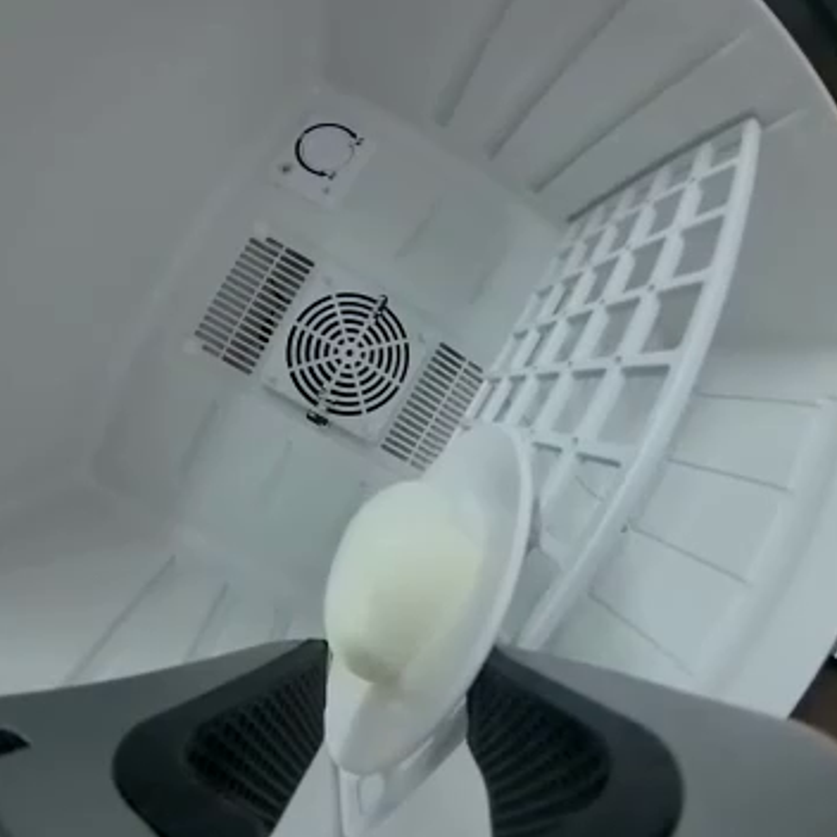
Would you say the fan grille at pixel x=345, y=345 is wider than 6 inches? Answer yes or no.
No.
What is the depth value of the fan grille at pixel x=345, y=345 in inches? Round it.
9 inches.
